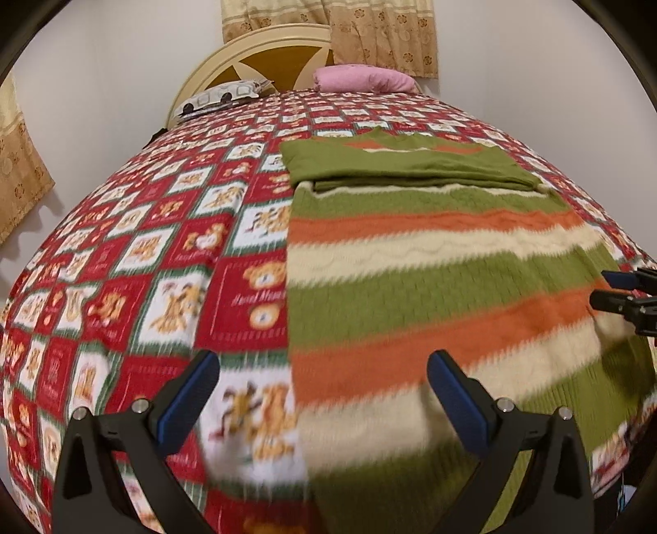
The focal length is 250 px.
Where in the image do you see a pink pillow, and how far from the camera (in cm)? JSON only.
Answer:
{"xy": [364, 79], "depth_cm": 97.1}

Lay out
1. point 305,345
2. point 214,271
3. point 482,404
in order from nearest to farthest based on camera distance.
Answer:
1. point 482,404
2. point 305,345
3. point 214,271

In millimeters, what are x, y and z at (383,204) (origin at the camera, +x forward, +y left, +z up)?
(236, -62, 75)

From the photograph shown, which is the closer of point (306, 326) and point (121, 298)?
point (306, 326)

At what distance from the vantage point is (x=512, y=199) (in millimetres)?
238

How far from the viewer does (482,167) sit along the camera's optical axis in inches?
11.39

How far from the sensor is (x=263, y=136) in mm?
505

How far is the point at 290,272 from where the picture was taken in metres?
0.184

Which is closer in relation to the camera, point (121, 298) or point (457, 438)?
point (457, 438)

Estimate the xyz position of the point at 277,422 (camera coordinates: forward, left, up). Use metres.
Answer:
(0.123, 0.024, -0.080)

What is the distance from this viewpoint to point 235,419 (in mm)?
125

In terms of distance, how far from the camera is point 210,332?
0.167 meters

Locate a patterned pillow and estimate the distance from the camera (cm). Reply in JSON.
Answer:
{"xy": [222, 97], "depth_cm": 109.4}

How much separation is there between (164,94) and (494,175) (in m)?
2.156

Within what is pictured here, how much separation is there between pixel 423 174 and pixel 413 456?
0.898 ft

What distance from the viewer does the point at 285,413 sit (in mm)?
126

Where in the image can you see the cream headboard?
[263,45]

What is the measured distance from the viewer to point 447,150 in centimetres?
37.3

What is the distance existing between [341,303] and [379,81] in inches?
53.40

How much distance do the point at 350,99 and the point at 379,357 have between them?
1117mm
